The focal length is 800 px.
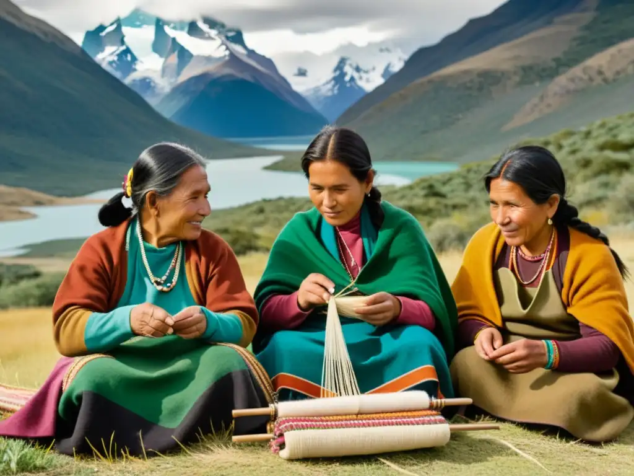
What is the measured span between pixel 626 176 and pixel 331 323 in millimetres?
10573

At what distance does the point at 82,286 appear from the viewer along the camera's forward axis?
3.85 m

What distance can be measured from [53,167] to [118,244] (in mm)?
7483

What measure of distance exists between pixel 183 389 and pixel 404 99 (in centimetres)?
1176

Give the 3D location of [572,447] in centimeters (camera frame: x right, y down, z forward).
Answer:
(124, 102, 389)

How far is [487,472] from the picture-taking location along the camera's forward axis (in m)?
3.49

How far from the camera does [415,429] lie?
356 centimetres

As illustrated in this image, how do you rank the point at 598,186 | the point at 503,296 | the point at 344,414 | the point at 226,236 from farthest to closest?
the point at 598,186 > the point at 226,236 > the point at 503,296 > the point at 344,414

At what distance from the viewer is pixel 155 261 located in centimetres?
396

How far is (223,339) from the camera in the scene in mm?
3805

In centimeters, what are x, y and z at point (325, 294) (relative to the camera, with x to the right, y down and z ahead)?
(4, 28, 398)

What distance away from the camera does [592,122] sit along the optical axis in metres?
14.9

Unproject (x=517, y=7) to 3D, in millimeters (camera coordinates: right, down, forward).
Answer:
(4152, -4754, 16500)

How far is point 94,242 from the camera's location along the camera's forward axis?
3.96 m

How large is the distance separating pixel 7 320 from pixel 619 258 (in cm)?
585

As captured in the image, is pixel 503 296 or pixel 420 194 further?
pixel 420 194

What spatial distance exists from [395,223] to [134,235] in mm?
1392

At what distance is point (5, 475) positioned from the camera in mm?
3434

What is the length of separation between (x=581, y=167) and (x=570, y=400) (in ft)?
34.5

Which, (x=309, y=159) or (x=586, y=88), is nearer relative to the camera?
(x=309, y=159)

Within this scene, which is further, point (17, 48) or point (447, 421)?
point (17, 48)

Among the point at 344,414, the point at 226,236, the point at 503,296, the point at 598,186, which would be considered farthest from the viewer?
the point at 598,186

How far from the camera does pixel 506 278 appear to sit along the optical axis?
4316 millimetres
